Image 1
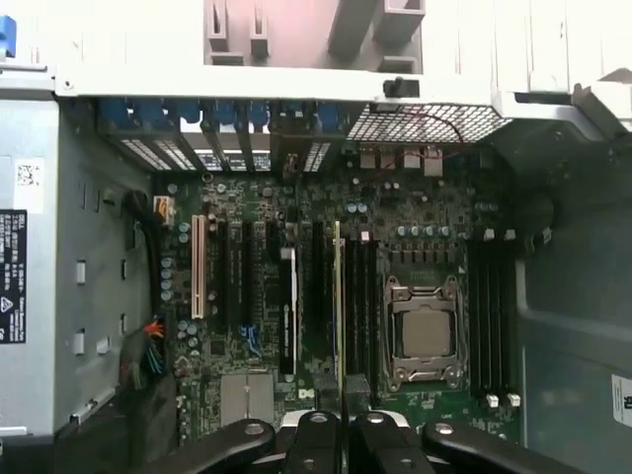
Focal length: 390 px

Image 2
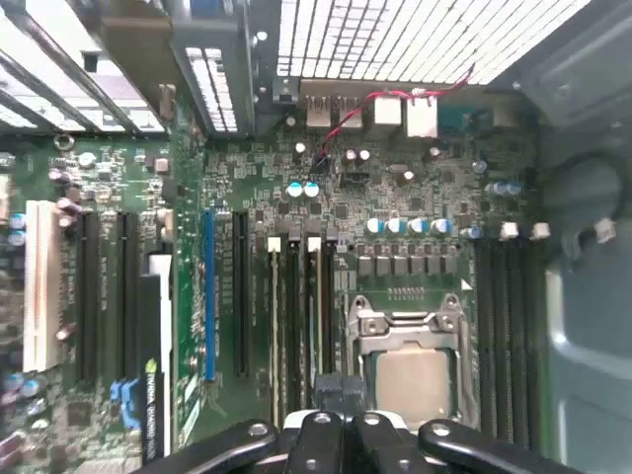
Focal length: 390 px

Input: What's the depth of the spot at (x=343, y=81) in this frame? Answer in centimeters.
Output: 19.7
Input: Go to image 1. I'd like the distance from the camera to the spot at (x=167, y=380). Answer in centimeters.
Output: 29.2
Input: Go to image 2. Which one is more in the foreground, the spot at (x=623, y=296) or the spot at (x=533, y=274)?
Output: spot at (x=623, y=296)
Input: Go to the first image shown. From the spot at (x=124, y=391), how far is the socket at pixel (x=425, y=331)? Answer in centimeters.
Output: 24.2
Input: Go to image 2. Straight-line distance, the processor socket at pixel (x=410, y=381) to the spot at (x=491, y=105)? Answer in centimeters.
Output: 16.5
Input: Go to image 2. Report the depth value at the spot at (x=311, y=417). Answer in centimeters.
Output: 11.0
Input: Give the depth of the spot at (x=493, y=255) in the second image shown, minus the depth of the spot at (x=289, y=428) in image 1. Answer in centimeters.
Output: 12.4
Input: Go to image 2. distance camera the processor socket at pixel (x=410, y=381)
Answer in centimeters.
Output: 22.3
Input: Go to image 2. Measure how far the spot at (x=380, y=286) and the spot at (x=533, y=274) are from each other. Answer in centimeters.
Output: 9.9
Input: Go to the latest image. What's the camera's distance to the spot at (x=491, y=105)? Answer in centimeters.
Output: 22.3
